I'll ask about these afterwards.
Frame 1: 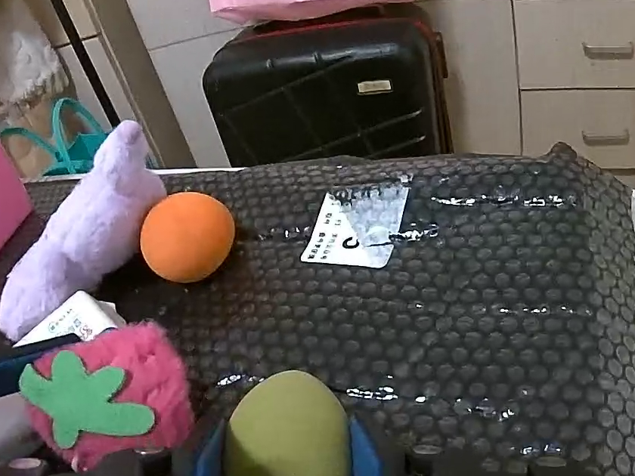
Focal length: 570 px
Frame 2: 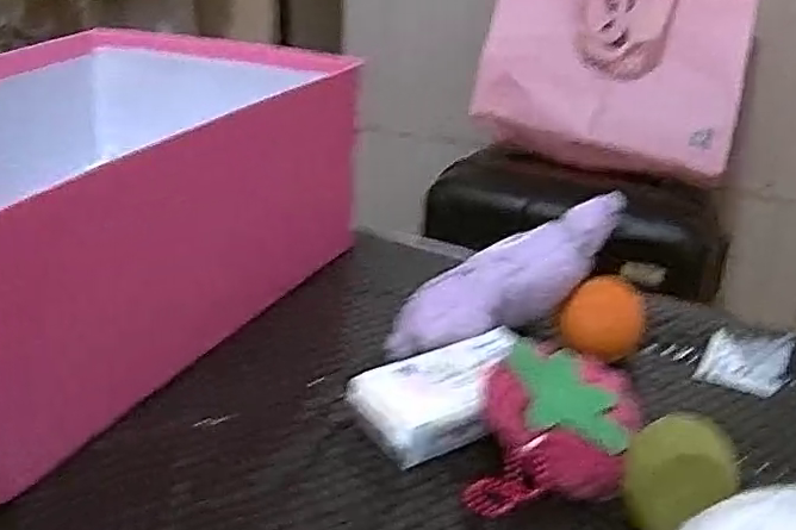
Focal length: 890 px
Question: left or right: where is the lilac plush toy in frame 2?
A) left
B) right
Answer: B

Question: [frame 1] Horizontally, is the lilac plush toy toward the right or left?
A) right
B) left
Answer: B

